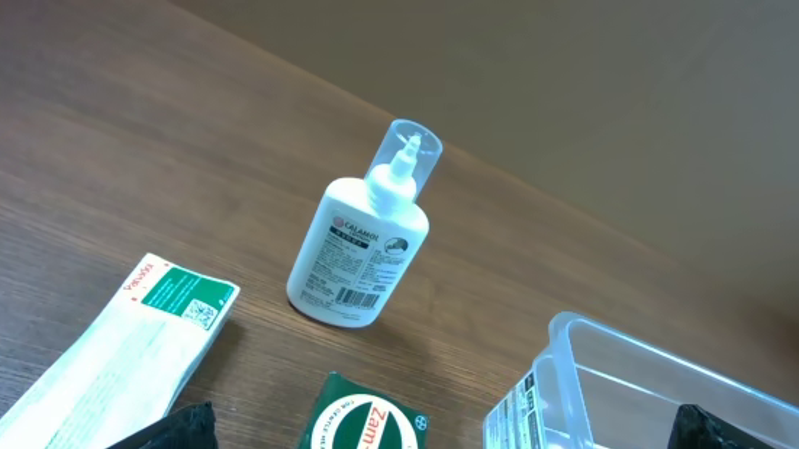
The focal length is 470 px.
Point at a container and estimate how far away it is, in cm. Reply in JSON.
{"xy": [611, 385], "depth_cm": 29.1}
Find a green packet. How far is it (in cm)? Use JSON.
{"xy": [363, 442], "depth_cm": 23.3}
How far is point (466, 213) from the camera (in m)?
0.50
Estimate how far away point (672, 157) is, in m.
0.62
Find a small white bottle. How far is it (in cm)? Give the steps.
Pixel: (369, 229)
Edges: (323, 200), (419, 248)
Span in pixels = sqrt((419 - 323)**2 + (248 - 200)**2) = 107 px
Actual span ~ 6.0 cm
Distance from the camera = focal length * actual span / span in pixels = 470 * 6.0 / 107 = 26.4 cm
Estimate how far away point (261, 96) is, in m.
0.47
